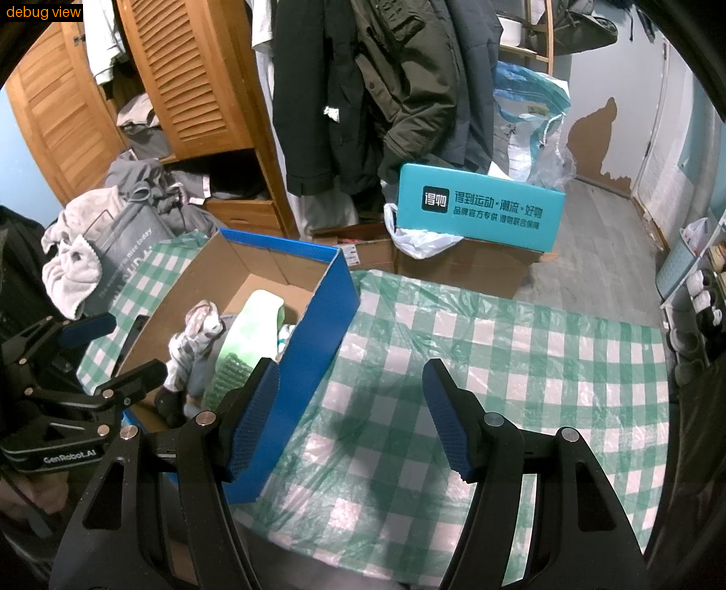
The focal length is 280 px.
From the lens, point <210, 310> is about 0.35 m away.
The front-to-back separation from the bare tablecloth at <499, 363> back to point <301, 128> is 0.20 m.
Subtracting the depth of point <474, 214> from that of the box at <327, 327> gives -0.18 m.
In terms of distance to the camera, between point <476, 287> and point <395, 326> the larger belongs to point <476, 287>.
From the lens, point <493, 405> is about 0.30 m away.
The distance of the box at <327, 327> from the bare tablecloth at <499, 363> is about 0.23 m.
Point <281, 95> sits 0.48 m from the camera.
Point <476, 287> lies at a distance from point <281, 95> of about 0.65 m.
